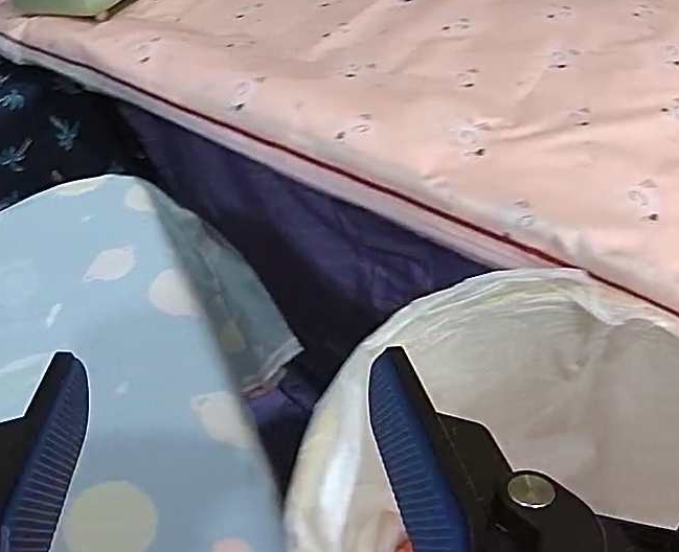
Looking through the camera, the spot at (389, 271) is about 776 millimeters away.
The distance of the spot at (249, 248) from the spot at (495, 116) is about 531 millimeters.
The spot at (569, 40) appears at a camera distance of 506 millimeters.
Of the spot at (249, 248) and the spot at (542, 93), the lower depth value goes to the spot at (542, 93).
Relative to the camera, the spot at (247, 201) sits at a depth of 853 millimeters.
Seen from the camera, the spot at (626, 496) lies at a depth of 405 millimeters.
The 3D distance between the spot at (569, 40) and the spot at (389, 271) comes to 360 millimeters.
